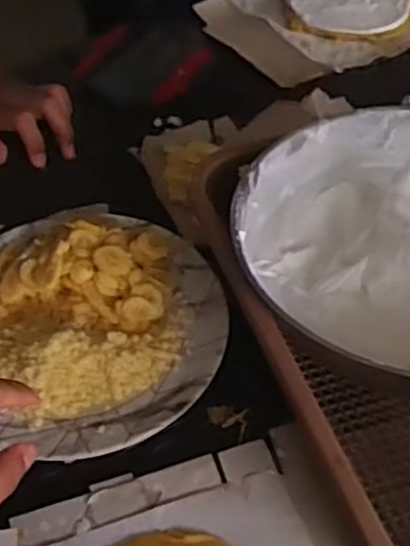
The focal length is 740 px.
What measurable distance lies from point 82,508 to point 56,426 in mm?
57

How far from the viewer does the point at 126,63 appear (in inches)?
29.27

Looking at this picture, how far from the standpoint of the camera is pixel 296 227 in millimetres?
534

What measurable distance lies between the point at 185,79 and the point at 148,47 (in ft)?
0.165

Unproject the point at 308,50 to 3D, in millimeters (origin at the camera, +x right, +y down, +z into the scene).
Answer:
(103, -223, 769)

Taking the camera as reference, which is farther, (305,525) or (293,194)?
(293,194)

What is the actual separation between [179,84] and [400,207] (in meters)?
0.332

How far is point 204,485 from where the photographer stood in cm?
45.5

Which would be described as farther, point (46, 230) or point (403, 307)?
point (46, 230)

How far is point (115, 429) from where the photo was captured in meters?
0.466

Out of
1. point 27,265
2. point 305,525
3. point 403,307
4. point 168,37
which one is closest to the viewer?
point 305,525

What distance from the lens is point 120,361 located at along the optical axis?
0.491m

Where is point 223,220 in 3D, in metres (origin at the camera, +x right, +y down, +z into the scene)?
(0.011, -0.034, 0.482)

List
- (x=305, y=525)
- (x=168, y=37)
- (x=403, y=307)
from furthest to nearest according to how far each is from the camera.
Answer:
1. (x=168, y=37)
2. (x=403, y=307)
3. (x=305, y=525)

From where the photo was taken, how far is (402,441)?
0.478m

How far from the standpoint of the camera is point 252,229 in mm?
513

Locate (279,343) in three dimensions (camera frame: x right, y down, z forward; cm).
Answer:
(4.2, 4.0, 41.9)

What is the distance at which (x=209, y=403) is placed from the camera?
0.492 meters

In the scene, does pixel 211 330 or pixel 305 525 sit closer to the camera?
pixel 305 525

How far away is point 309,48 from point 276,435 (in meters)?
0.443

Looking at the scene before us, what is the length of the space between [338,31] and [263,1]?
0.325ft

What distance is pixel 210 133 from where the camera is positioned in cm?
68.3
